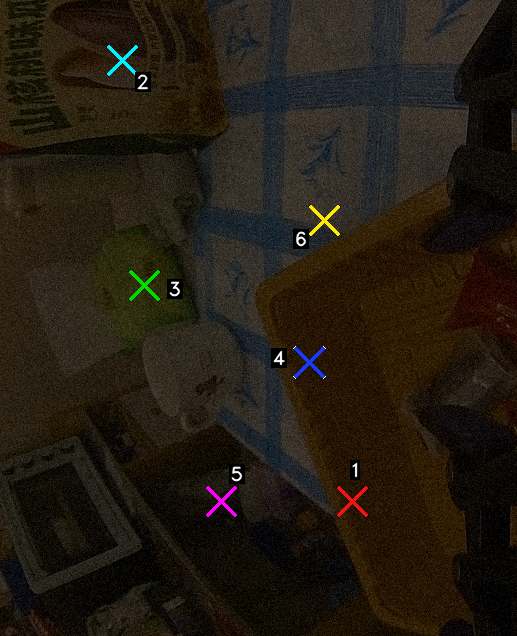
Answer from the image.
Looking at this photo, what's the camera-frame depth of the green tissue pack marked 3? Approx. 49.9 cm
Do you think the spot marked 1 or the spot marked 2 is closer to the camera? The spot marked 1
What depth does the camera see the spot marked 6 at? Approx. 32.1 cm
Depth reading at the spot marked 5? Approx. 111.7 cm
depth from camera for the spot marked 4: Approx. 29.1 cm
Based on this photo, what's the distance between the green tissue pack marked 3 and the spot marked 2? Approx. 25.1 cm
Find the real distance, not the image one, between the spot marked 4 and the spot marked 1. Approx. 10.2 cm
